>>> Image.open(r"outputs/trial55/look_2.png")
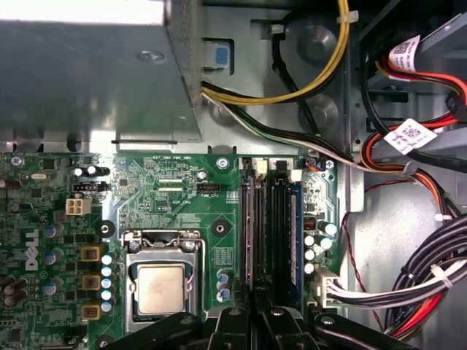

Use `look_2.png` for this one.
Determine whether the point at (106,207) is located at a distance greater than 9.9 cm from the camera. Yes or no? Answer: Yes
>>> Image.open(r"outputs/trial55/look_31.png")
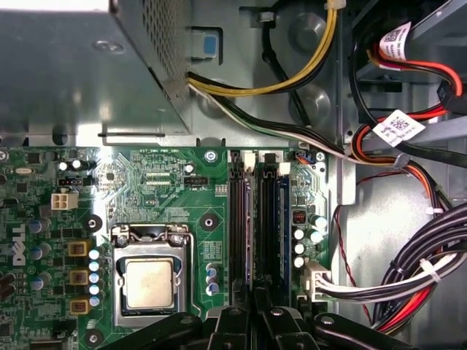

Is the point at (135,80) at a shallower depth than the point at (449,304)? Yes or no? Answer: Yes
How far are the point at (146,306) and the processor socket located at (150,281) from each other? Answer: 1.6 cm
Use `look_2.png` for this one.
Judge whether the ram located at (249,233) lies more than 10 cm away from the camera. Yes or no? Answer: Yes
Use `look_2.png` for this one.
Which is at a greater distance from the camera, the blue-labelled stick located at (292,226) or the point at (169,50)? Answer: The blue-labelled stick located at (292,226)
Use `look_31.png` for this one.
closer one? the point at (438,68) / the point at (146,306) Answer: The point at (438,68)
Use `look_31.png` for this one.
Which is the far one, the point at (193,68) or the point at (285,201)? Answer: The point at (193,68)
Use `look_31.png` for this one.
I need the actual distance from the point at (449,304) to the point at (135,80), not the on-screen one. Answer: 27.0 cm
